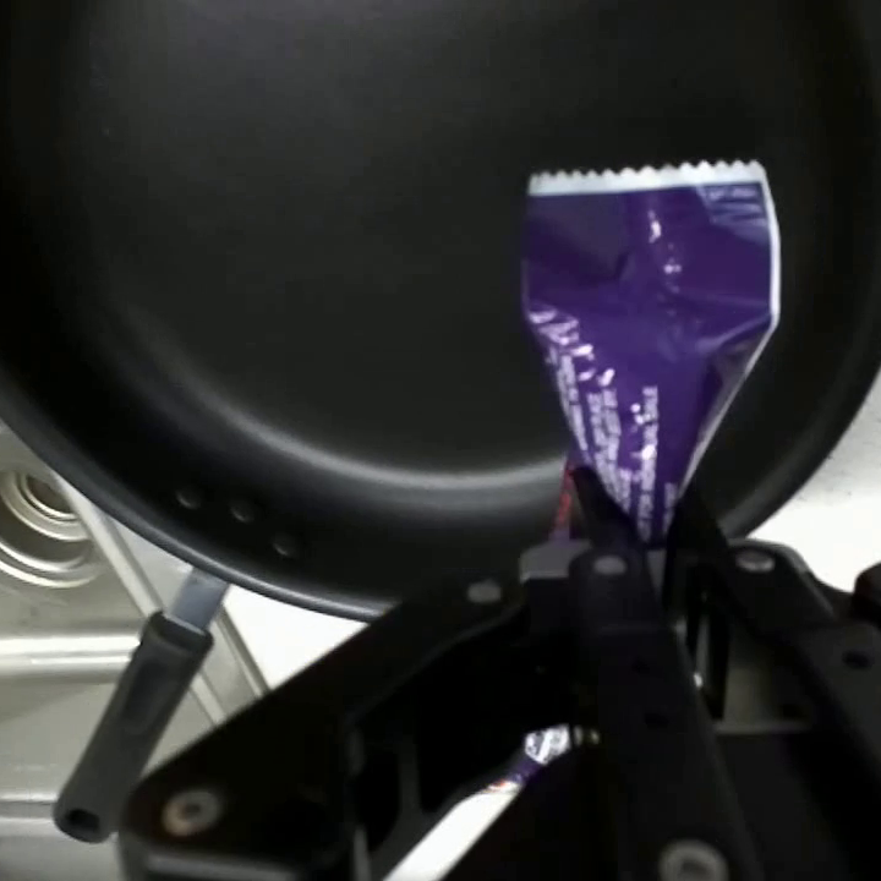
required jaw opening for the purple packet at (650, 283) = 0.036 m
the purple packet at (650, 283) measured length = 0.064 m
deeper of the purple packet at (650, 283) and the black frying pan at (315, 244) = The black frying pan
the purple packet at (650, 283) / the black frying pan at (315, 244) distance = 0.179 m
